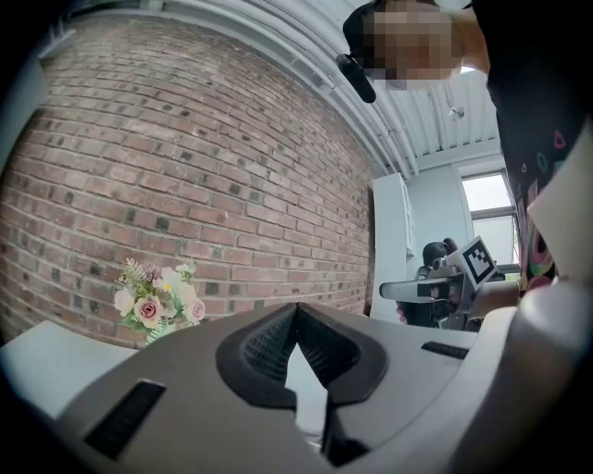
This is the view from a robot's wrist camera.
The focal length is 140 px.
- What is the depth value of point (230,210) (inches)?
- 18.9 in.
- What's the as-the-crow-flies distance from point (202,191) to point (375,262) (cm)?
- 128.2 cm.
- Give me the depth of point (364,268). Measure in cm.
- 111.2 cm.
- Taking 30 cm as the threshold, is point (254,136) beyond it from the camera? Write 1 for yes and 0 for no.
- 1
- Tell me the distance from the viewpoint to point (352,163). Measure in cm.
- 117.5 cm.
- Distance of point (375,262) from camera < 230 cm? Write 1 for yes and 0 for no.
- 1
